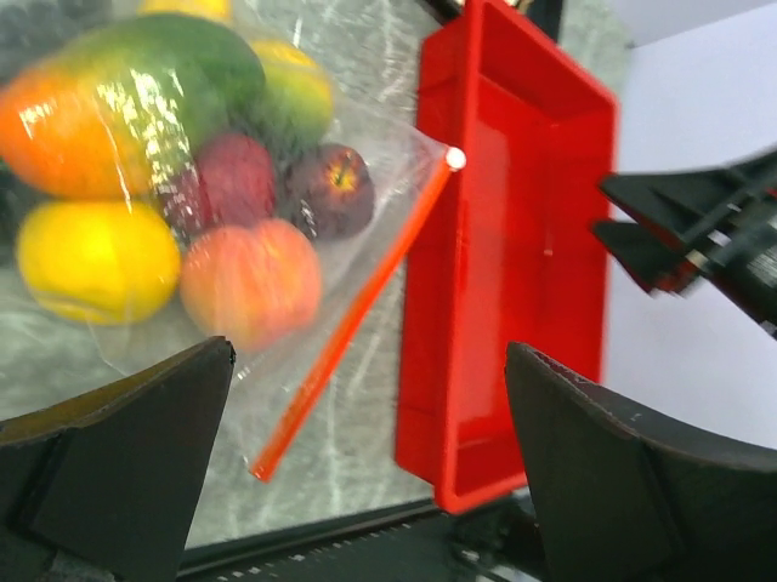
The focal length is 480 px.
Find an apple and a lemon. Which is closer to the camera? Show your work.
Apple: at (231, 180), depth ≈ 23.4 cm
Lemon: at (97, 261), depth ≈ 21.2 cm
Depths: 21.2 < 23.4
Closer to the camera: lemon
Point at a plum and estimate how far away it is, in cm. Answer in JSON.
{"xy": [330, 188], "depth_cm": 28.4}
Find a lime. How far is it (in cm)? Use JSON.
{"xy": [294, 97], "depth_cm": 26.8}
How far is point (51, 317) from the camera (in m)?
0.260
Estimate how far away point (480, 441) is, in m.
0.521
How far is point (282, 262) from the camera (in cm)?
26.1
